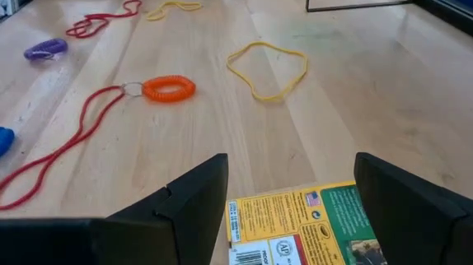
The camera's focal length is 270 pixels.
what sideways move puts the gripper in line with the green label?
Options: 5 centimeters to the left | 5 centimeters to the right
5 centimeters to the right

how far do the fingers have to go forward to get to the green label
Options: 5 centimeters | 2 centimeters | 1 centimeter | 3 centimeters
3 centimeters

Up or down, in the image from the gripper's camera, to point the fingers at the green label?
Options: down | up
down

